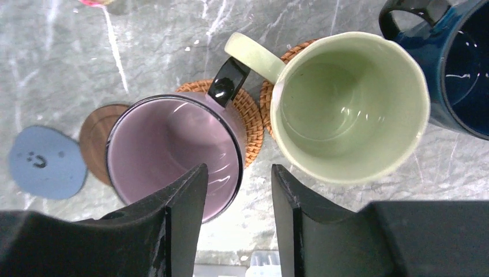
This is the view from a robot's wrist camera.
Of the gripper's left or right sides in the wrist camera view, which one has the navy blue mug seen at (445, 42)? Answer in JSON. -> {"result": "right"}
To avoid crossing, the arm entering from the image's right edge should take which object, the pale green-cream glazed mug seen at (350, 105) or the glossy mauve-grey ceramic mug seen at (179, 131)? Answer in JSON. -> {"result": "the pale green-cream glazed mug"}
Is a leftward move in the image the correct choice for getting from the glossy mauve-grey ceramic mug seen at (179, 131) to the pale green-cream glazed mug seen at (350, 105)? Answer in JSON. -> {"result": "no"}
Which half of the photo could be discarded by mistake without losing the light blue coaster seen at (48, 167), left or right? Answer in JSON. -> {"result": "right"}
Suppose you tipped the photo onto its side so its top edge faced right. Which of the navy blue mug seen at (445, 42) or the pale green-cream glazed mug seen at (350, 105) would sit nearer the right edge? Answer in JSON. -> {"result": "the navy blue mug"}
